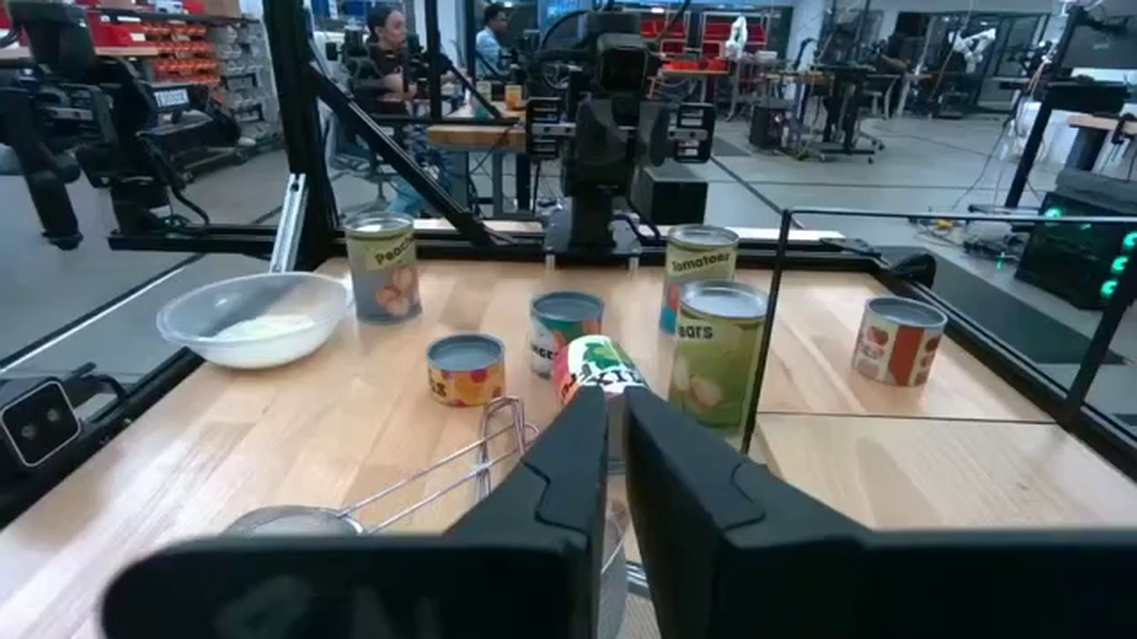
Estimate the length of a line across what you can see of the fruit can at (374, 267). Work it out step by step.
Actual size ≈ 6.3 cm
Endpoints: (351, 270), (416, 264)
Apparent size = √((416 − 351)² + (270 − 264)²) = 65 px
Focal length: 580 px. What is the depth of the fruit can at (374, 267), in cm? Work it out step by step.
Depth = focal length × actual size ÷ apparent size = 580 × 6.3 ÷ 65 = 56.2 cm
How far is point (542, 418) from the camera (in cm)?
44.2
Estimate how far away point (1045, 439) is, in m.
0.356
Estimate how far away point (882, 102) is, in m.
4.896
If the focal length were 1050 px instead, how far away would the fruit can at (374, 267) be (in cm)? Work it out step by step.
Depth = focal length × actual size ÷ apparent size = 1050 × 6.3 ÷ 65 = 101.8 cm
